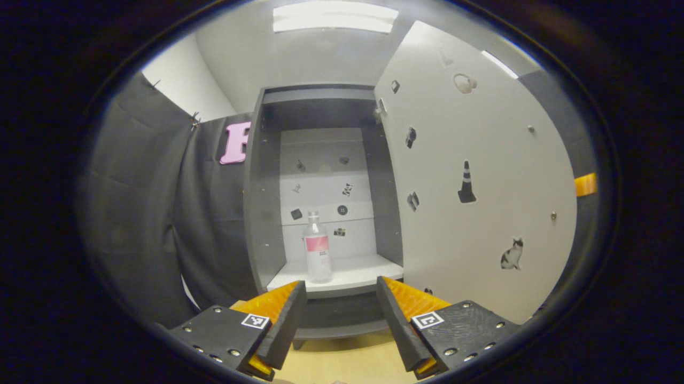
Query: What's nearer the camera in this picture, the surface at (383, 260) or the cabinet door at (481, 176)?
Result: cabinet door at (481, 176)
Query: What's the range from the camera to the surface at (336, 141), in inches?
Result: 29.6
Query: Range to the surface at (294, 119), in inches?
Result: 23.7
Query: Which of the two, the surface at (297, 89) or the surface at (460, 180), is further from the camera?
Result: surface at (297, 89)
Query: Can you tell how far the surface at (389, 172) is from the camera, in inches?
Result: 19.3
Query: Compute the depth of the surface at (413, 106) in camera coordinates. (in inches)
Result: 11.3
